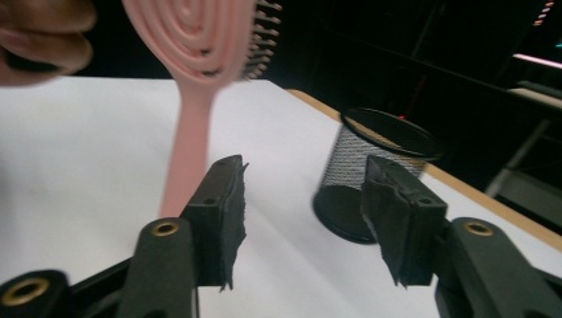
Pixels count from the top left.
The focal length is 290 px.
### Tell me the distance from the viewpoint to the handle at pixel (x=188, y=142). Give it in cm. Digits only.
15.9

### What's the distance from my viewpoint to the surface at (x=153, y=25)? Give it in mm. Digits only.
129

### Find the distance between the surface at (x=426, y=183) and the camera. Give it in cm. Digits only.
39.7

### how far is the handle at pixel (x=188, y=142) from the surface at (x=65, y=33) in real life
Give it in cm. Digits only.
8.6

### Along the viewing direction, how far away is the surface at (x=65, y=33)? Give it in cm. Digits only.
15.2

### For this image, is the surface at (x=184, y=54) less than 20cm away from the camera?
yes

